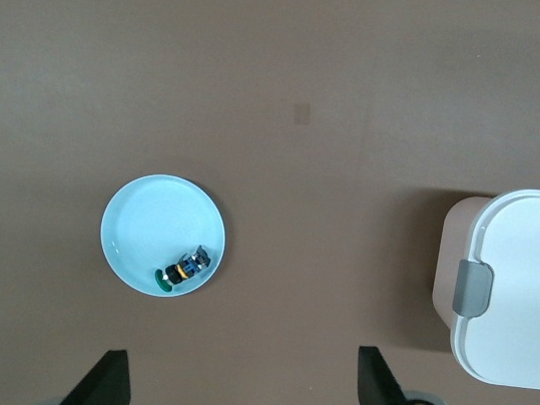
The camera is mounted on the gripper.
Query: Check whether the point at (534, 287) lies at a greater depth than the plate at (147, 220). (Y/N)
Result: N
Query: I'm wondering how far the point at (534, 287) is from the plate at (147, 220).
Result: It comes to 51.0 centimeters.
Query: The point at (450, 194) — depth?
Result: Looks like 57.6 centimeters.
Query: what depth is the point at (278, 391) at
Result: Its depth is about 62.1 centimeters.
